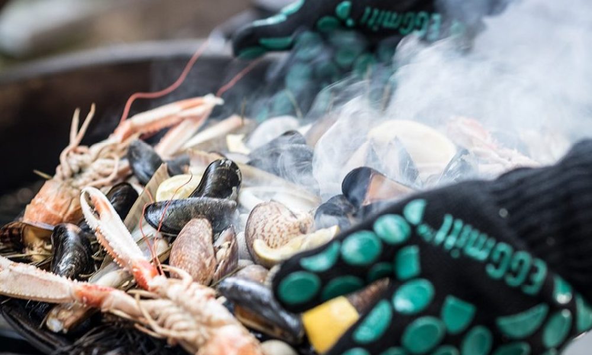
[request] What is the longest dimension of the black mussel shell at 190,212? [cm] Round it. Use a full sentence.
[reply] At its longest, the black mussel shell at 190,212 measures roughly 6 cm.
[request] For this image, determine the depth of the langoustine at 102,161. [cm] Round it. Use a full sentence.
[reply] Relative to the camera, the langoustine at 102,161 sits at a depth of 71 cm.
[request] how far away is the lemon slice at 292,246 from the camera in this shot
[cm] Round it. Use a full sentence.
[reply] From the viewpoint of this photo, the lemon slice at 292,246 is 57 cm away.
